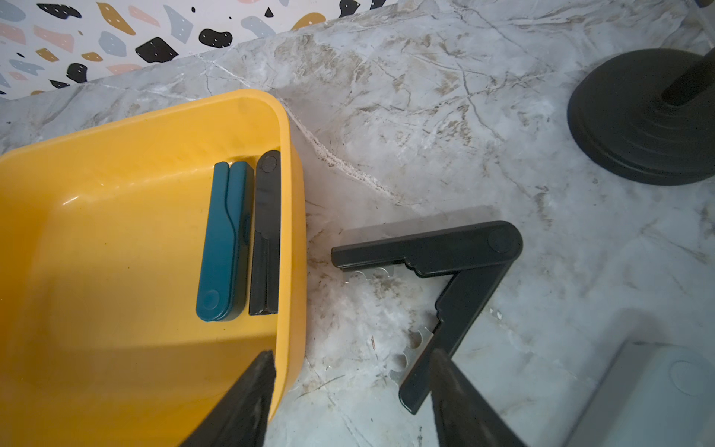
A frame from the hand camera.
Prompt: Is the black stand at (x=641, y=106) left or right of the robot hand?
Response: My answer: right.

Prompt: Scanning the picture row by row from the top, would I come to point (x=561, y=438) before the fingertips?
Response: No.

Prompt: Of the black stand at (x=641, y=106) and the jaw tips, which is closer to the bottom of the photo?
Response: The jaw tips are closer to the bottom edge than the black stand at (x=641, y=106).

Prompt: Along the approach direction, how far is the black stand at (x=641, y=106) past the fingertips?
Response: 15.3 cm or so.

